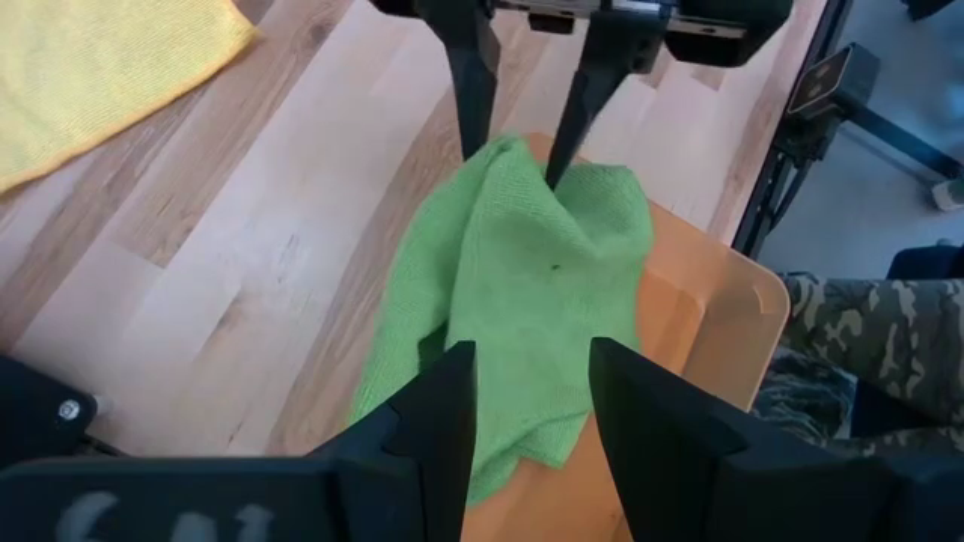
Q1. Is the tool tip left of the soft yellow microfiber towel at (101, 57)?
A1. Nope.

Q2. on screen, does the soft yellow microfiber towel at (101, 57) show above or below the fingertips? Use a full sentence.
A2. In the 2D image, the soft yellow microfiber towel at (101, 57) is above the fingertips.

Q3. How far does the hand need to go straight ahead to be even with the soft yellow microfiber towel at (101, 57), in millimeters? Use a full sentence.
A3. Only counting the approach direction, the soft yellow microfiber towel at (101, 57) is forward of the fingertip plane by 236 millimeters.

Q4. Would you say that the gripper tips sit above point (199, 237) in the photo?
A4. Nope.

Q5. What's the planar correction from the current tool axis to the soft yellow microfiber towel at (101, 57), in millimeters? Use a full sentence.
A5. The sideways and vertical offset from the gripper's axis to the soft yellow microfiber towel at (101, 57) is 254 millimeters to the left and 81 millimeters up.

